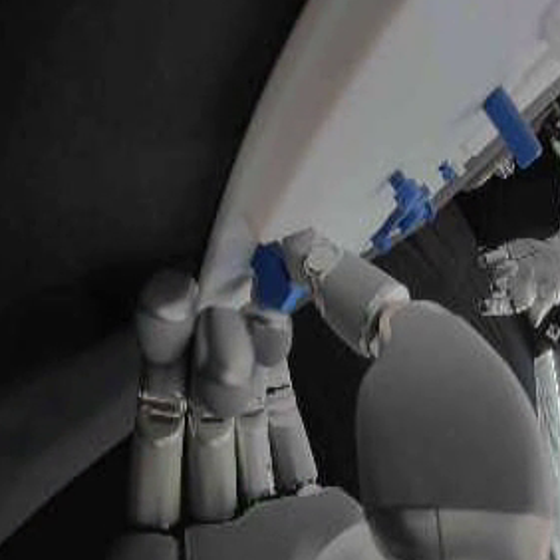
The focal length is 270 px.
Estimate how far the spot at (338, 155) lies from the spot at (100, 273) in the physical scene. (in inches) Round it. 3
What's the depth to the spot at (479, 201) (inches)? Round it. 89
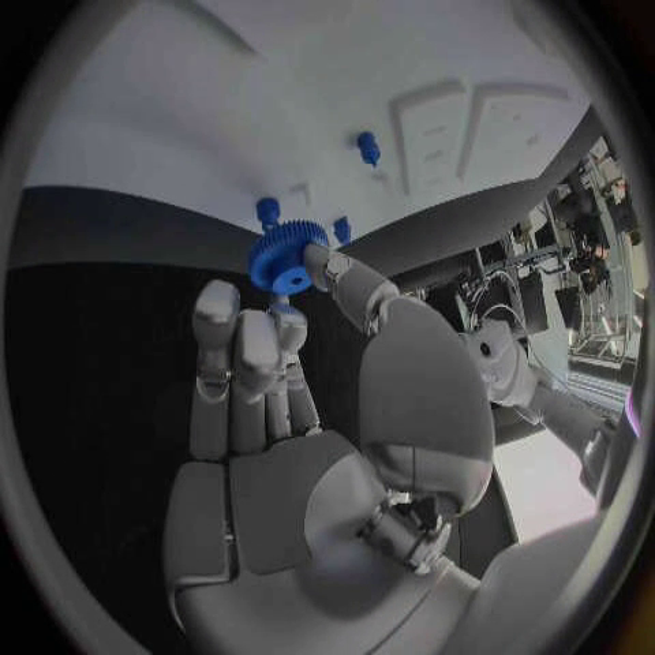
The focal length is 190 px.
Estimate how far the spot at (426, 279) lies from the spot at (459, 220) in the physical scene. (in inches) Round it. 46
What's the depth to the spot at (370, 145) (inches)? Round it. 4
